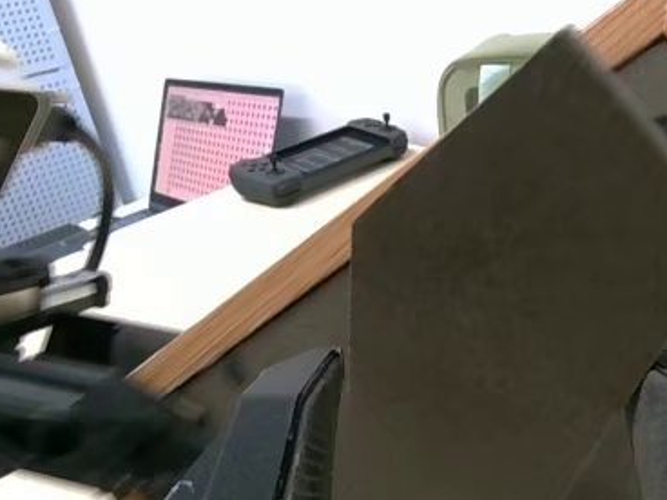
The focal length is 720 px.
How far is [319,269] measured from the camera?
0.175 meters

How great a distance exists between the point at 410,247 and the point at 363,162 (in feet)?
2.498

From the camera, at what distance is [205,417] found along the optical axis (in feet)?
0.594

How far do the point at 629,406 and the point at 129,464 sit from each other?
0.111 m

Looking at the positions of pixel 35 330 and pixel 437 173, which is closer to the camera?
pixel 437 173

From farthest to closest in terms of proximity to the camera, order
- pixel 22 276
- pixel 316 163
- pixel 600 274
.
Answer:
pixel 316 163 → pixel 22 276 → pixel 600 274

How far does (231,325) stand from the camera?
0.181 m

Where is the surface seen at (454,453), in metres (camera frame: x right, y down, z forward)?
(0.021, 0.035, 0.120)

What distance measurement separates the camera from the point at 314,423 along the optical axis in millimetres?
79

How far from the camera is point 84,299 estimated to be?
0.729 feet

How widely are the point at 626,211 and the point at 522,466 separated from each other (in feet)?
0.152

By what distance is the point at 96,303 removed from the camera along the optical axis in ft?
0.748

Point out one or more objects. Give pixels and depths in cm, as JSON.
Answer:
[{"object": "fold-out stand", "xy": [533, 325], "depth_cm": 10.4}]

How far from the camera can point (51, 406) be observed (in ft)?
0.520

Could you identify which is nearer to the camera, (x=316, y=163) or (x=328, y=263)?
(x=328, y=263)

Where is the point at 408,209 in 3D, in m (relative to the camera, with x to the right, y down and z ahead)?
(0.012, -0.006, 0.111)

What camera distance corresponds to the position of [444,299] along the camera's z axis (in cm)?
11.1

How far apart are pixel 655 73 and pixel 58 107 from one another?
0.523ft
